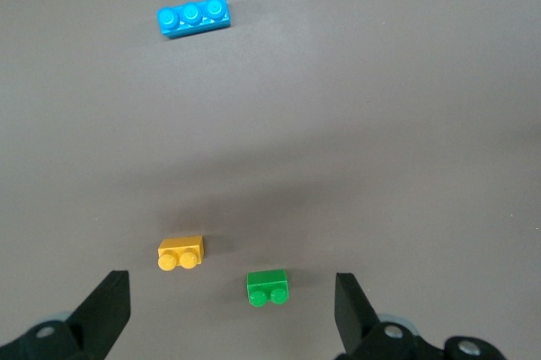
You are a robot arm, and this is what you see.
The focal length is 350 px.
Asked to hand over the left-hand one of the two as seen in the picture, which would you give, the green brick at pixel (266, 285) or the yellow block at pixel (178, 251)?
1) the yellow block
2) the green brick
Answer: 1) the yellow block
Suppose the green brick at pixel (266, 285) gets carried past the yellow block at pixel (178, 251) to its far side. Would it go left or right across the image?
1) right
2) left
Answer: 2) left
